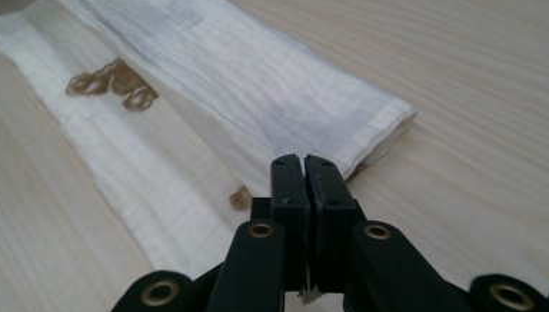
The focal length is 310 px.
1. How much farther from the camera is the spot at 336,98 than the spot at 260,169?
Just about 3.0 cm.
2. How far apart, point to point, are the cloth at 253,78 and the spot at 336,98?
5.5 cm
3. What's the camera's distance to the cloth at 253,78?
It's 20.0 cm away.
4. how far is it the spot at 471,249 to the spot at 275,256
Just about 11.8 cm.
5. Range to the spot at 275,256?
I'd say 6.2 cm.
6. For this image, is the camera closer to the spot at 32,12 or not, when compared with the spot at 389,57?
no
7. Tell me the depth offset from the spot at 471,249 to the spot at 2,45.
Roughly 9.8 cm.
